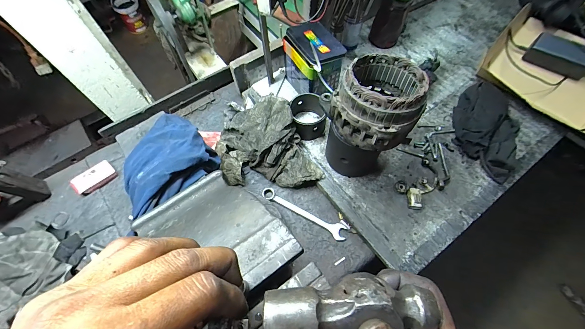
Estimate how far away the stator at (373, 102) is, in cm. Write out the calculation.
Opposite edges: (331, 102), (426, 102)
True span across the view ~ 14.8 cm
Apparent span = 426 - 331 = 95 px
Focal length ~ 260 px
Distance = focal length * true span / apparent span = 260 * 14.8 / 95 = 40.5 cm
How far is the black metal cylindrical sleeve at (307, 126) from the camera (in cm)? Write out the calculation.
Opposite edges: (308, 93), (308, 140)
True span across the view ~ 11.1 cm
Apparent span = 140 - 93 = 47 px
Distance = focal length * true span / apparent span = 260 * 11.1 / 47 = 61.4 cm
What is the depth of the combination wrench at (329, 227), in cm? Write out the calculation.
Opposite edges: (262, 189), (345, 238)
True span across the view ~ 20.7 cm
Apparent span = sqrt((345 - 262)**2 + (238 - 189)**2) = 96 px
Distance = focal length * true span / apparent span = 260 * 20.7 / 96 = 56.1 cm
